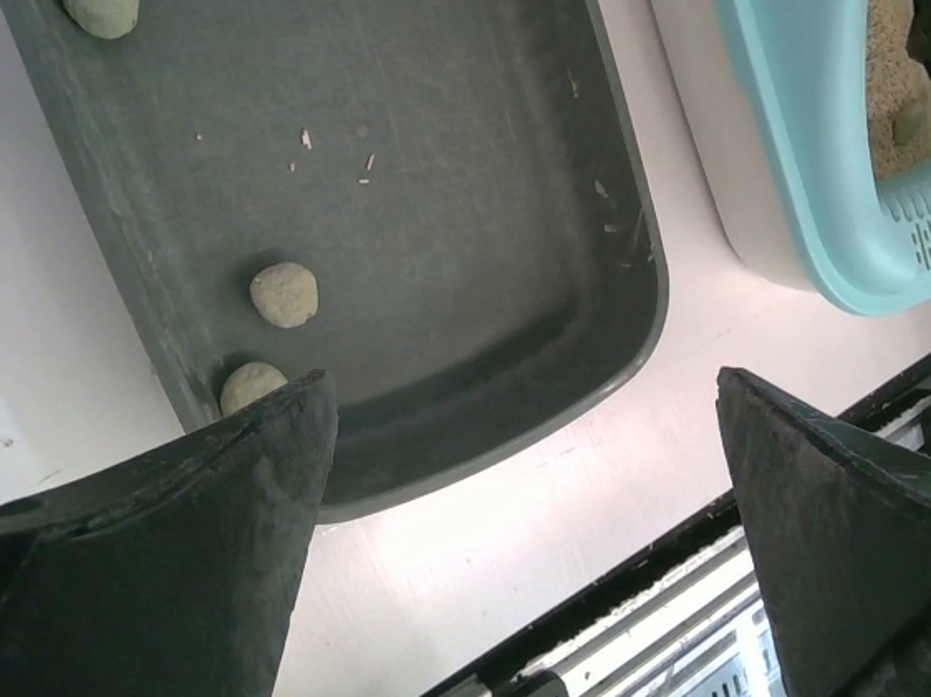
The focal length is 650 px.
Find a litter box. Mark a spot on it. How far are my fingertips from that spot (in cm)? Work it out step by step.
Where the fingertips would meet: pixel (525, 384), depth ≈ 14.9 cm
Litter box: pixel (458, 196), depth ≈ 37.2 cm
Forward = object depth − fingertip depth = 37.2 − 14.9 = 22.3 cm
Right of the fingertips ≈ -4.2 cm
Down from the fingertips ≈ -8.1 cm
Straight-line distance = √(forward² + right² + down²) = √(22.3² + (-4.2)² + (-8.1)²) = 24.1 cm
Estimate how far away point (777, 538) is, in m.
0.114
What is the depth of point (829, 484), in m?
0.094
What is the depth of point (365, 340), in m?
0.345
